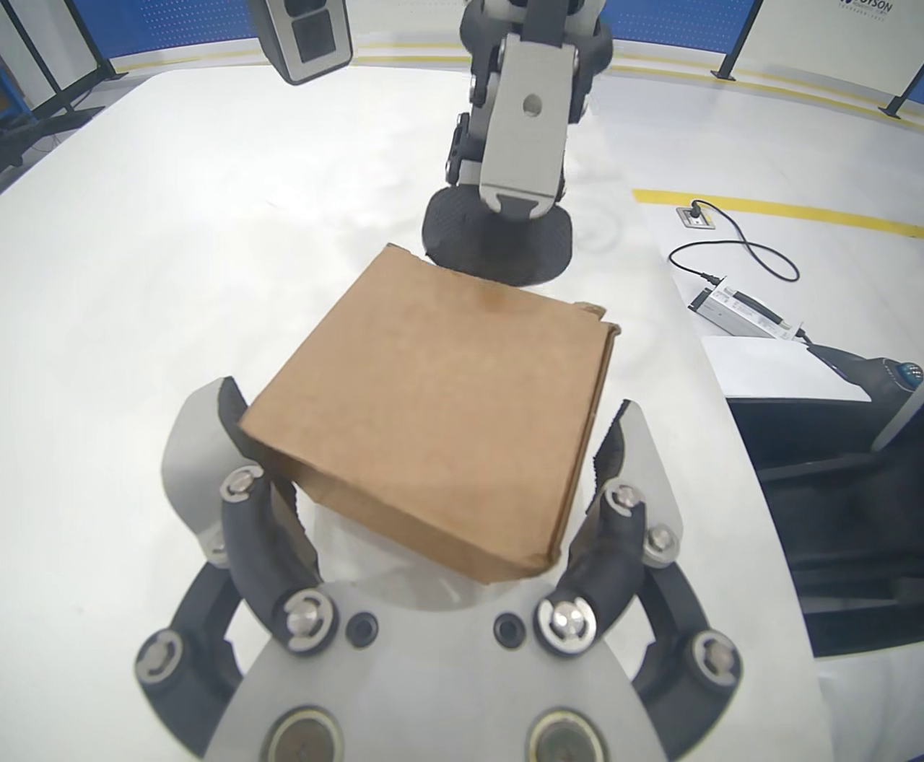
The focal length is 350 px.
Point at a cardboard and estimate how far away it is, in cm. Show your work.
Position in the image: (434, 411)
Opposite edges: (285, 365), (581, 460)
Apparent size = √((581 − 285)² + (460 − 365)²) = 311 px
Real size ≈ 8.6 cm
Depth = focal length × real size / apparent size = 350 × 8.6 / 311 = 9.7 cm
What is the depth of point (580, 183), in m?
0.31
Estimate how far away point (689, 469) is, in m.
0.17
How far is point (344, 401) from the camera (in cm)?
9.5
